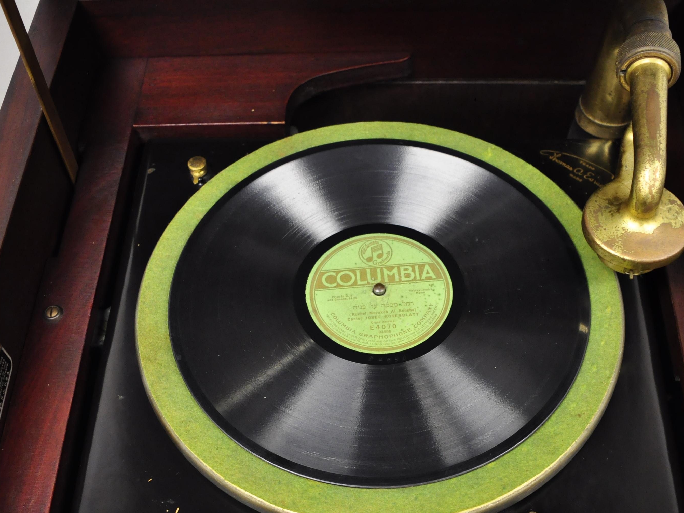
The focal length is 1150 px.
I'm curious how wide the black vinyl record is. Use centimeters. roughly 25.6 centimetres
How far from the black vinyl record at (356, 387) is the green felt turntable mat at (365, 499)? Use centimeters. roughly 7.4 centimetres
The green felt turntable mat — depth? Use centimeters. roughly 63.9 centimetres
